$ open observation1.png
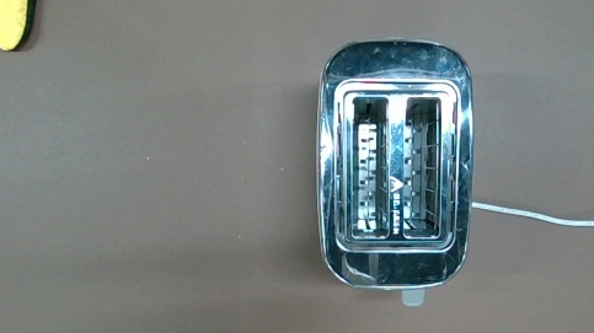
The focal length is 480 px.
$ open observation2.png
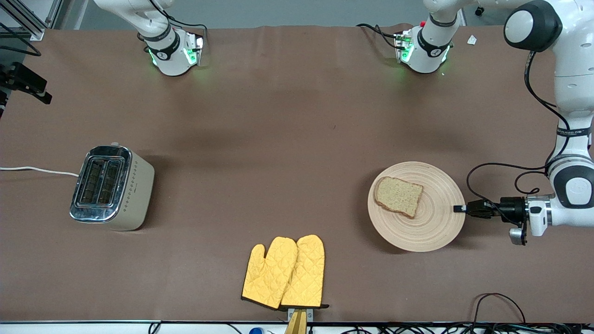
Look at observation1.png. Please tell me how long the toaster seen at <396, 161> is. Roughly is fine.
25cm

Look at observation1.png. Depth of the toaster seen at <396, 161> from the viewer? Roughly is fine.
48cm

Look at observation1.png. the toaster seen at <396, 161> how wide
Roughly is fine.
16cm

